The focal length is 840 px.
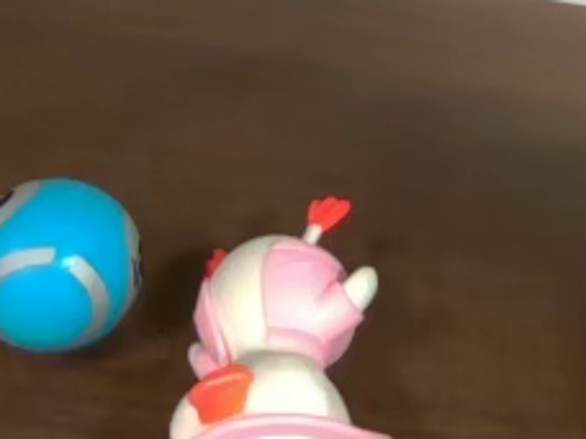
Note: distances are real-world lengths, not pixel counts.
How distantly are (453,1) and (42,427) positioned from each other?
40.7cm

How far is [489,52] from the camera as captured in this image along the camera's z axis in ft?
1.708

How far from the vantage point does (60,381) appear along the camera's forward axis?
0.308 m

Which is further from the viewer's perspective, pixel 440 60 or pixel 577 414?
pixel 440 60

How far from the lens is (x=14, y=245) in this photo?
10.99 inches

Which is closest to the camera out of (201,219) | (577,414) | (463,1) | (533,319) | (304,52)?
(577,414)

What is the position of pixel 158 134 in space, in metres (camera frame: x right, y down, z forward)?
(-0.065, -0.043, 0.423)

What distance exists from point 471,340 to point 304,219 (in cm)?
9.5

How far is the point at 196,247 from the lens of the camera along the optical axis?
36.4 centimetres

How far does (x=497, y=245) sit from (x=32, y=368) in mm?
199

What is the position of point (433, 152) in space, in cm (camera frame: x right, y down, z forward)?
(7.4, -3.5, 43.0)

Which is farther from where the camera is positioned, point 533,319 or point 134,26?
point 134,26

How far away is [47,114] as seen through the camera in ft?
1.407

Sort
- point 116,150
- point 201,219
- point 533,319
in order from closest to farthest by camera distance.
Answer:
point 533,319
point 201,219
point 116,150

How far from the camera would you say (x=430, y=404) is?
0.310m

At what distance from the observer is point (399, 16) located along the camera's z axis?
548 millimetres

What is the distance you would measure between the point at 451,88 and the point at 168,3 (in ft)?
0.614

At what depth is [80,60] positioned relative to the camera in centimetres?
47.2

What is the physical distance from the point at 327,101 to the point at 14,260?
225 millimetres

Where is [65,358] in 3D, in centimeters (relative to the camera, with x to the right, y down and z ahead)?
(-7.9, 4.8, 31.6)

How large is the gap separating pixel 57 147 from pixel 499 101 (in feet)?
0.798

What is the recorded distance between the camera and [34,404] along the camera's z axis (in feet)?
0.987
